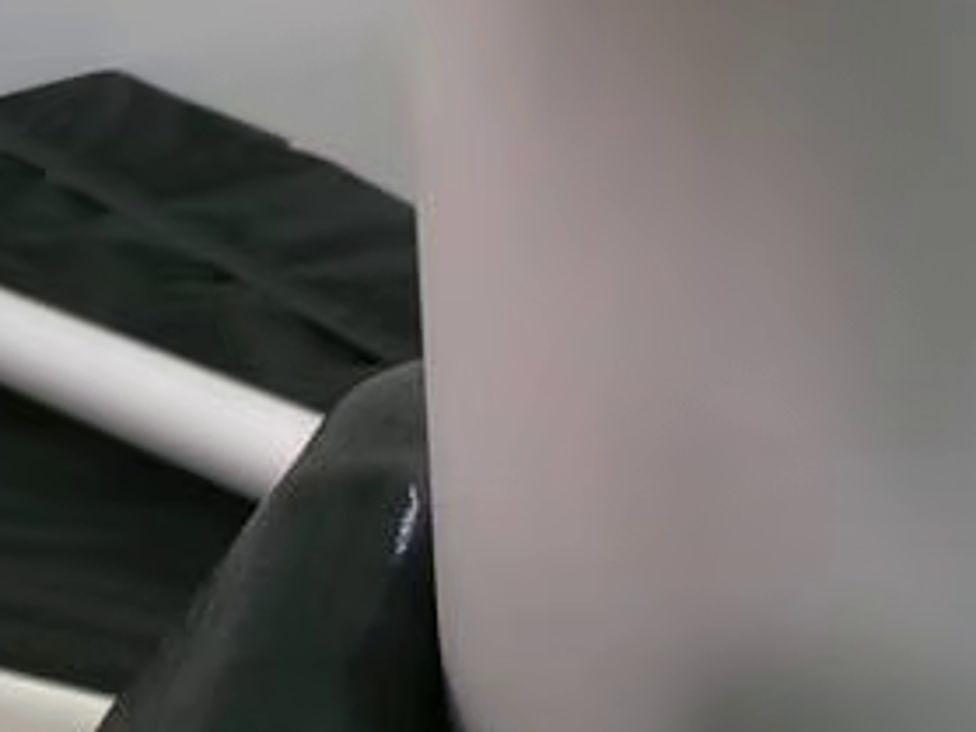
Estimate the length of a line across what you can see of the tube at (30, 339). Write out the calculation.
Actual size: about 3.1 cm
Opposite edges: (11, 386), (45, 306)
Size in pixels = sqrt((45 - 11)^2 + (386 - 306)^2) = 87 px
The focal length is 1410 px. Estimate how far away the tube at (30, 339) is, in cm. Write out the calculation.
Distance from the camera = focal length * actual size / size in pixels = 1410 * 3.1 / 87 = 50.2 cm
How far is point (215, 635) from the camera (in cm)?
6.2
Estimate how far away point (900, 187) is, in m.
0.051
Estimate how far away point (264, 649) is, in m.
0.061
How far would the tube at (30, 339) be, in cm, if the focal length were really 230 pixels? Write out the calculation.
Distance from the camera = focal length * actual size / size in pixels = 230 * 3.1 / 87 = 8.2 cm
